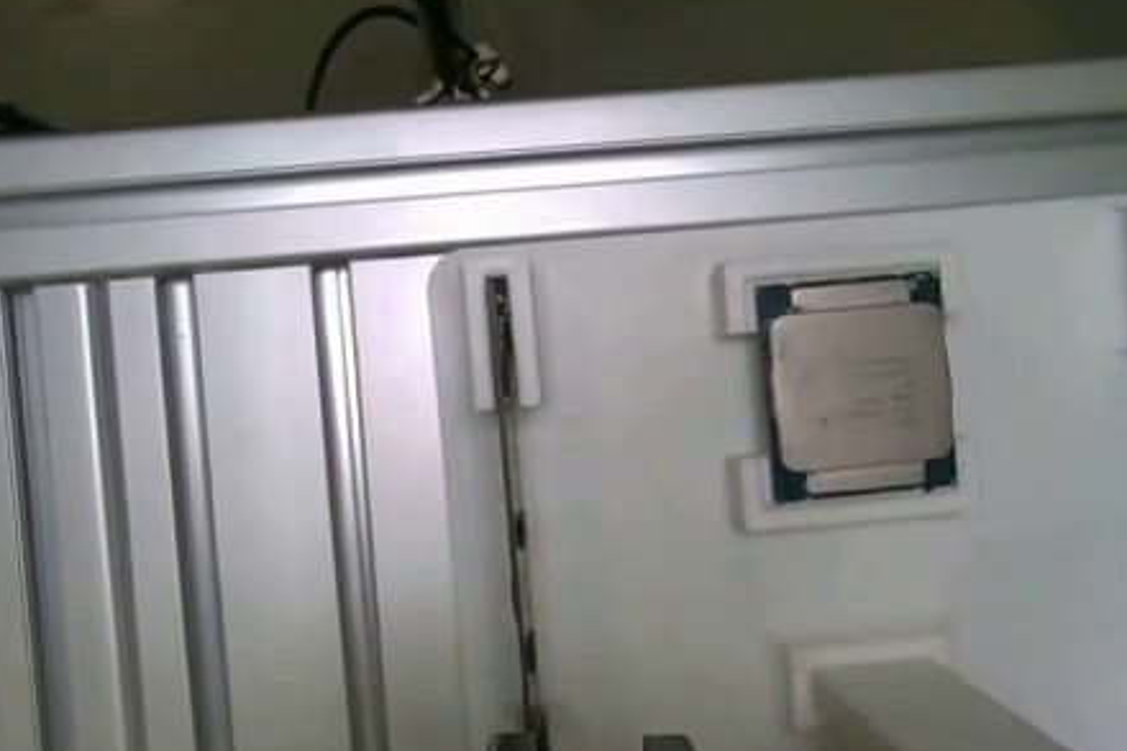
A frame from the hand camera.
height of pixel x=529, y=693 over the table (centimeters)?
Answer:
About 1.5 centimeters.
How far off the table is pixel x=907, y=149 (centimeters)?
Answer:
About 0.0 centimeters.
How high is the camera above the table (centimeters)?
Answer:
About 25.7 centimeters.
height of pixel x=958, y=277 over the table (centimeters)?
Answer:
About 1.8 centimeters.
